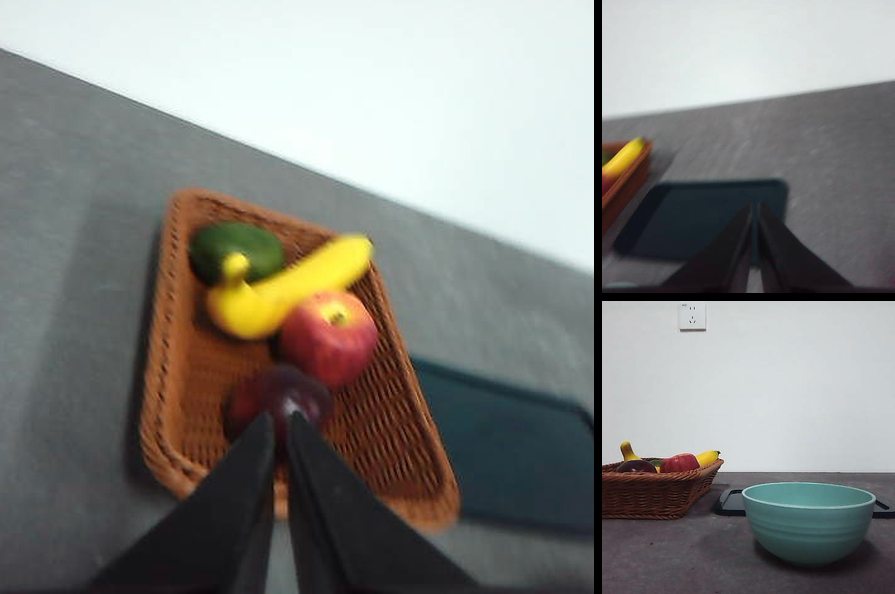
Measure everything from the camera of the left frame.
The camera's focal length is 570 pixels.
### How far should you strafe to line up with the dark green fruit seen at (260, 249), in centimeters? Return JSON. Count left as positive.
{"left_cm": 1.8}

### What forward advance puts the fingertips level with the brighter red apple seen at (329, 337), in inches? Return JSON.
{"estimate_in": 10.1}

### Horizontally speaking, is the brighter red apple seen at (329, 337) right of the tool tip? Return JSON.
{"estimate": true}

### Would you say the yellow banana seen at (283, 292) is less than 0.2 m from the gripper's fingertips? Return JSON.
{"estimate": false}

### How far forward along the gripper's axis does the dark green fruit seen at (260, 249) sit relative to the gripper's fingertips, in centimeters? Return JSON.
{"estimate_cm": 34.1}

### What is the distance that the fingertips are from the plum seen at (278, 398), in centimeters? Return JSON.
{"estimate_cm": 22.1}

